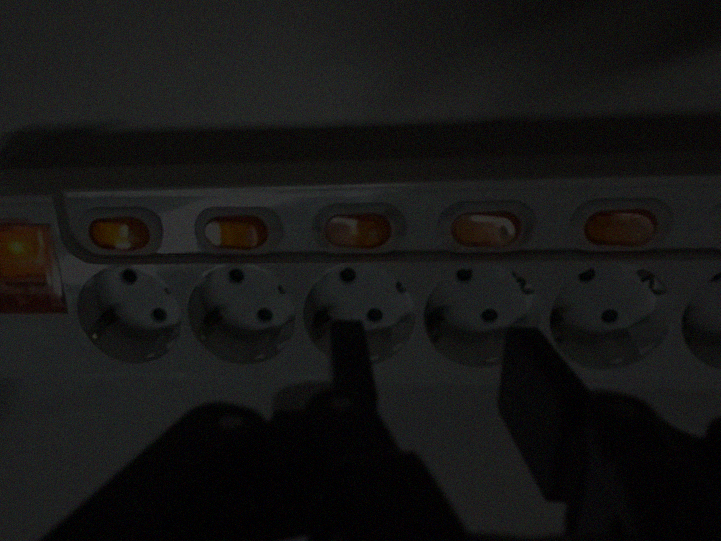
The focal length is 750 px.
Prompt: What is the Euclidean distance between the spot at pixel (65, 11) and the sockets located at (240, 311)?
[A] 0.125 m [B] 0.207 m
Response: A

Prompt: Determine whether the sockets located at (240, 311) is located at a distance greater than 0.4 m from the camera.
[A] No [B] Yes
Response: A

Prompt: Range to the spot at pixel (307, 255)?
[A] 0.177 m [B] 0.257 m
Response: B

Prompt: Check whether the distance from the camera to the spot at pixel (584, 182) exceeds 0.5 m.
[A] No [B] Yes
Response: A

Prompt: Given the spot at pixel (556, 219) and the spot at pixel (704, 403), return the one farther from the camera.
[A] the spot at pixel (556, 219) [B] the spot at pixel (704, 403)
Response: B

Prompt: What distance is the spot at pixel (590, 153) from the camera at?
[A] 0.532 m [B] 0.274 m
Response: B

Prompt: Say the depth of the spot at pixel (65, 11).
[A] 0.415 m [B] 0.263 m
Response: B

